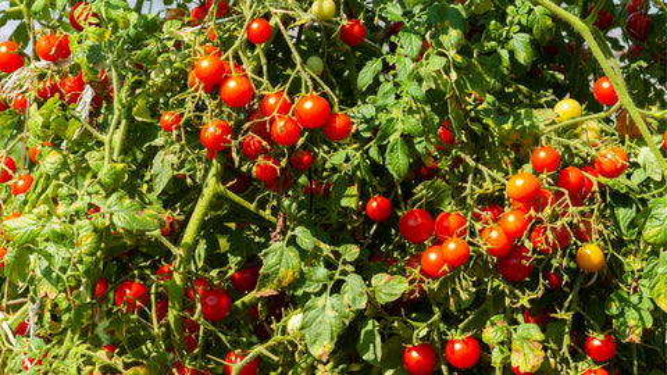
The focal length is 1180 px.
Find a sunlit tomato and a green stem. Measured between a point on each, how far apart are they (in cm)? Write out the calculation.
Sunlit tomato: pixel (550, 238), depth ≈ 88.6 cm
Green stem: pixel (189, 252), depth ≈ 91.9 cm
Difference in the image plane ≈ 27.5 cm
Depth difference = 91.9 − 88.6 = 3.3 cm
Total distance = √(difference in the image plane² + depth difference²) = √(27.5² + 3.3²) = 27.7 cm
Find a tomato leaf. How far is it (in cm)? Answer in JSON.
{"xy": [323, 324], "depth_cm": 87.0}
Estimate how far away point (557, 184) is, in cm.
91.6
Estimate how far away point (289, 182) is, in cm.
93.8
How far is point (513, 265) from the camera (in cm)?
91.3
